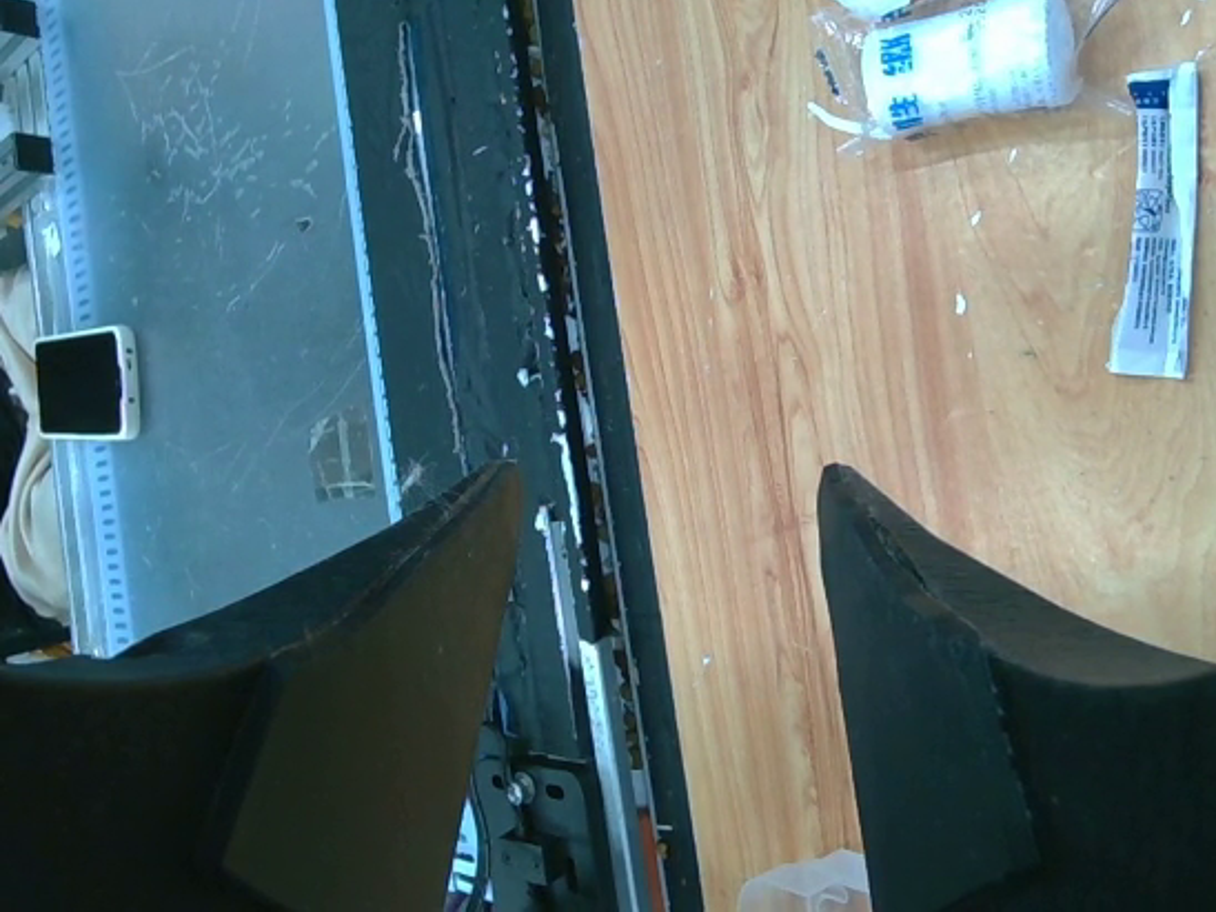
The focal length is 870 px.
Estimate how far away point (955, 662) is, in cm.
7.2
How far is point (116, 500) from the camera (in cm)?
62.3
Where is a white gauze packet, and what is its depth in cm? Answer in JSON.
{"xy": [1150, 329], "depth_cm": 23.3}
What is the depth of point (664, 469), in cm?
33.7
